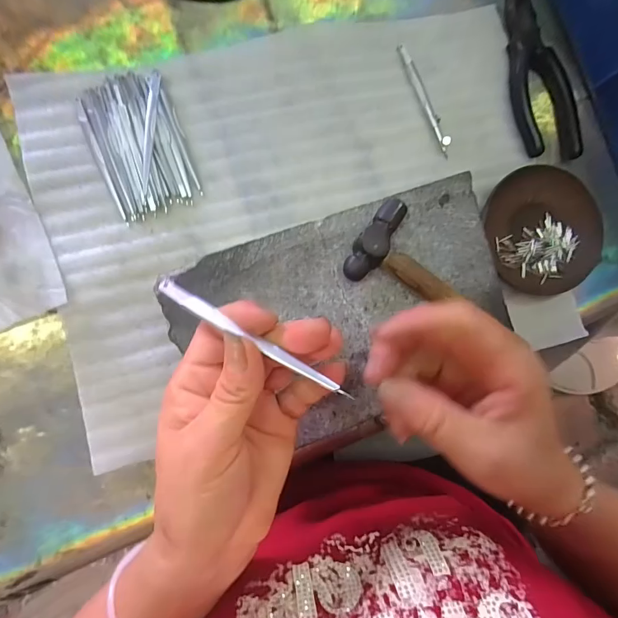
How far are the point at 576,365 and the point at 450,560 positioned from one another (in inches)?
37.86

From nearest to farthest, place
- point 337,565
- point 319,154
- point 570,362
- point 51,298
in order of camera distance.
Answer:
point 337,565, point 51,298, point 319,154, point 570,362

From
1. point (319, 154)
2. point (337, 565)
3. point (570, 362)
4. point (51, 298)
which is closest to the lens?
point (337, 565)

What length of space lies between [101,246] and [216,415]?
0.697ft

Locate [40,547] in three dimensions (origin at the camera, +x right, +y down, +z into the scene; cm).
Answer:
(-20.9, 18.5, 30.1)

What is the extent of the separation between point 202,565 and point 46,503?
195 mm

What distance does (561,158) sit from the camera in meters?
0.38

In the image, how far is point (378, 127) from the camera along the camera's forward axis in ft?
1.14

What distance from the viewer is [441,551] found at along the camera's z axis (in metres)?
0.22

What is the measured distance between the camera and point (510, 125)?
36.8cm

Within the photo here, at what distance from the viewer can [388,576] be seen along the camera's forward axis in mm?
214

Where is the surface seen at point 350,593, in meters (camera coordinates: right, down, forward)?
(0.023, 0.159, 0.216)

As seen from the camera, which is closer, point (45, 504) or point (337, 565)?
point (337, 565)

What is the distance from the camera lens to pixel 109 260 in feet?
1.03

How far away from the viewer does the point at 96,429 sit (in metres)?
0.31

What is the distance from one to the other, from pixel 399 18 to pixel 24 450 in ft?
1.60

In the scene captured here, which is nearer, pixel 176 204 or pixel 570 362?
pixel 176 204

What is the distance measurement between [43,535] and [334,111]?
42.1cm

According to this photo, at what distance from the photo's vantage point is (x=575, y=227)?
14.40 inches

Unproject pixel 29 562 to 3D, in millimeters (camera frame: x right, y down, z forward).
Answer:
(-217, 196, 300)

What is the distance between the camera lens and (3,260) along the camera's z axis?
30.0cm

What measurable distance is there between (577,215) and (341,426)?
29.9 cm

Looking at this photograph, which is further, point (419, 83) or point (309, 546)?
point (419, 83)
